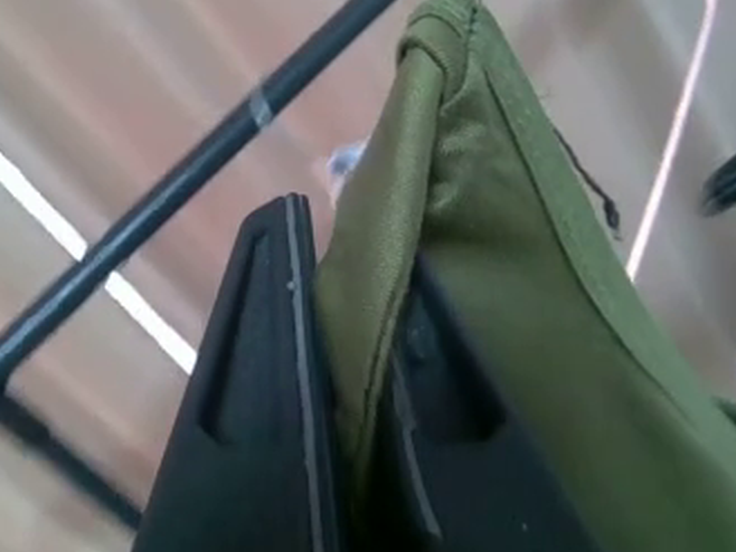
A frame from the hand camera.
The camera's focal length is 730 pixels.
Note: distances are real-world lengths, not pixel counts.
Q1. how far between point (656, 293) and point (721, 52)
A1. Approx. 31.0 cm

Q2. Distance, point (640, 27) to point (92, 41)?
A2. Approx. 61.3 cm

Q3. What's the distance from my viewpoint to point (83, 41)?
A3. Approx. 56.5 cm

Q4. what depth is point (640, 27) at
A4. Approx. 85.9 cm

Q5. How far off is point (656, 293) from whoever took this picture?
A5. Approx. 100.5 cm

